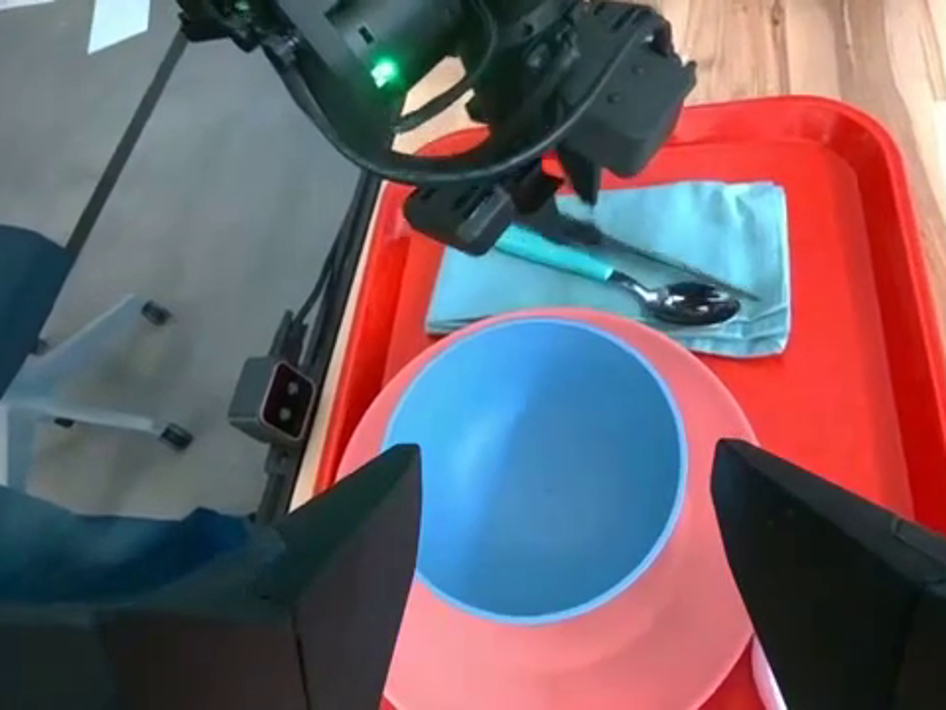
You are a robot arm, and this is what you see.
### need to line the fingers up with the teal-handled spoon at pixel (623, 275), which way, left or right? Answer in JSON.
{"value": "right"}

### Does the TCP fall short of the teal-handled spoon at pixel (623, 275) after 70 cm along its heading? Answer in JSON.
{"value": false}

